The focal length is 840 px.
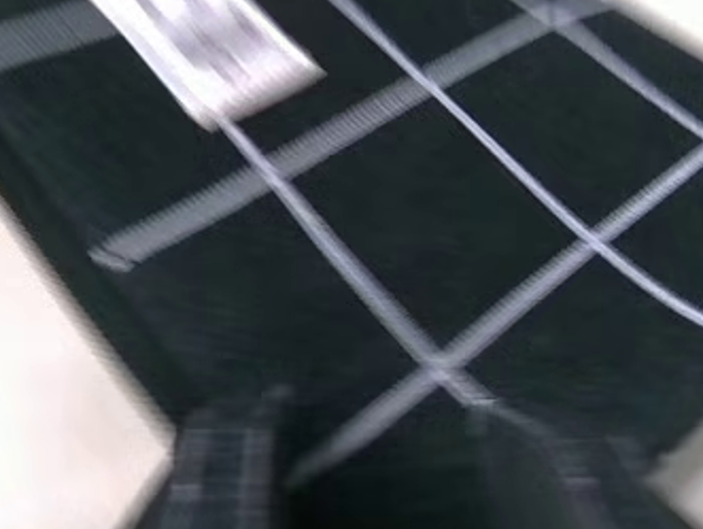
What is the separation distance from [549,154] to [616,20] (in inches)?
1.70

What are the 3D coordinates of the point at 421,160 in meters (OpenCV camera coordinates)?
(0.012, -0.017, 0.142)

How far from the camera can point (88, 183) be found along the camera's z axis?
125 millimetres

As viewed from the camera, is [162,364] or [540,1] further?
[540,1]

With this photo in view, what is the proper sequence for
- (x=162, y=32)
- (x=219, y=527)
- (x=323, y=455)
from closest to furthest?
(x=219, y=527), (x=323, y=455), (x=162, y=32)

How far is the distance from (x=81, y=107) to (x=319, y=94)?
0.130ft

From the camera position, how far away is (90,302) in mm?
117

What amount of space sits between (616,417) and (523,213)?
3.7cm

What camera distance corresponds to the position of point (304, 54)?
152 mm

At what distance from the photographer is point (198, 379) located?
0.363ft

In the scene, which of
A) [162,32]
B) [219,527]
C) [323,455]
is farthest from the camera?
[162,32]

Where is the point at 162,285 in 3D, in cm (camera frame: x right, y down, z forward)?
(-2.7, 0.3, 11.7)

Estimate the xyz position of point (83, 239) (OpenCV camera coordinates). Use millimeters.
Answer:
(-39, -4, 120)

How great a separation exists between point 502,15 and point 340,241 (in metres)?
0.068

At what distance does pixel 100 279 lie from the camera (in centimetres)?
11.8

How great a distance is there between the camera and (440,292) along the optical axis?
0.126 m

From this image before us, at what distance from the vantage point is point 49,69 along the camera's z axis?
0.461 feet

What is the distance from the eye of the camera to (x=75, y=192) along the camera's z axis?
124 mm

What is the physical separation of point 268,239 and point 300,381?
0.024 meters

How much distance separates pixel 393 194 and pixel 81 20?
0.064 metres

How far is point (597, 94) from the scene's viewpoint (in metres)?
0.159

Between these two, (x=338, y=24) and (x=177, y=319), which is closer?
(x=177, y=319)

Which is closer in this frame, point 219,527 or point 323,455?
point 219,527
